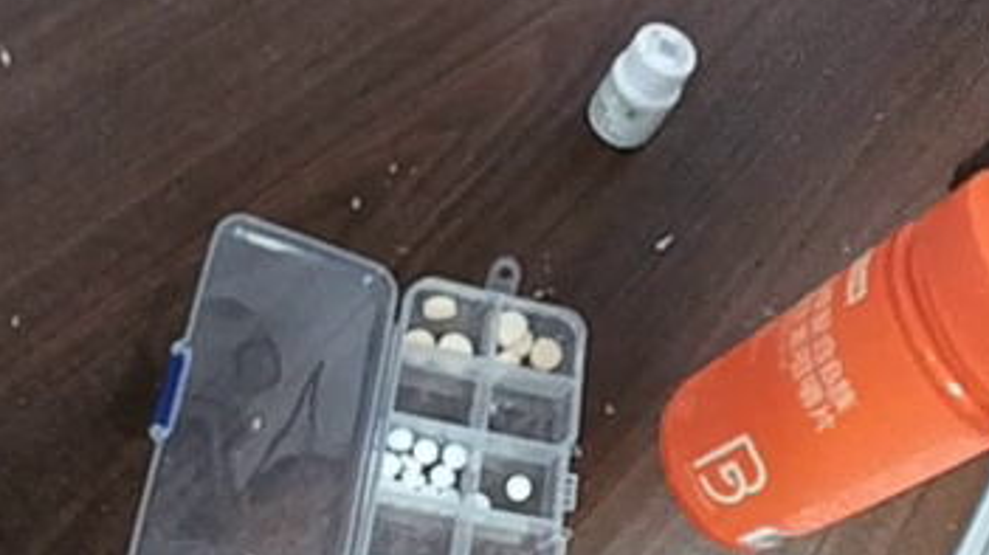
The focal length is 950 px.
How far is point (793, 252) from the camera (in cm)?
38.0
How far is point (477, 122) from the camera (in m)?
0.38
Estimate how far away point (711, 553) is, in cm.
31.2
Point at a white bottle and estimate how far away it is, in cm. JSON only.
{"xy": [646, 77], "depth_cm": 35.0}
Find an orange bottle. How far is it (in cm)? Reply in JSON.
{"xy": [891, 378], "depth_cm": 17.1}
